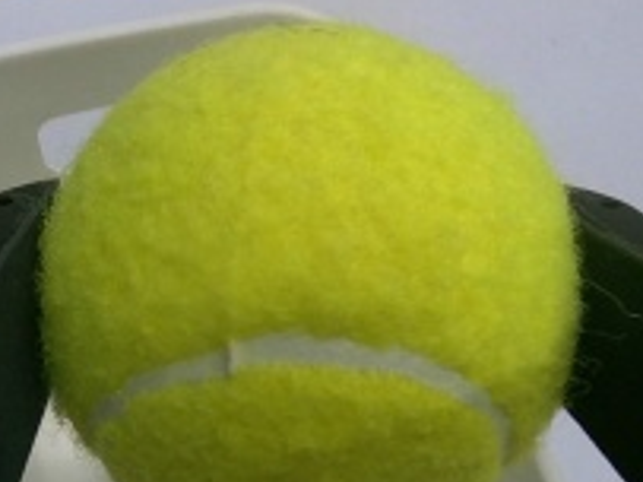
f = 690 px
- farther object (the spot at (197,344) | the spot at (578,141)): the spot at (578,141)
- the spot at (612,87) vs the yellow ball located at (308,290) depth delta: 22.3 cm
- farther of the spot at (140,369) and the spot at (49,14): the spot at (49,14)
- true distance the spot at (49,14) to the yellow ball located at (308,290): 23.5 cm
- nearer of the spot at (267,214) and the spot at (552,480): the spot at (267,214)
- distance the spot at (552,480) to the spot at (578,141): 18.8 cm
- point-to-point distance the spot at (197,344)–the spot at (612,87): 26.5 cm
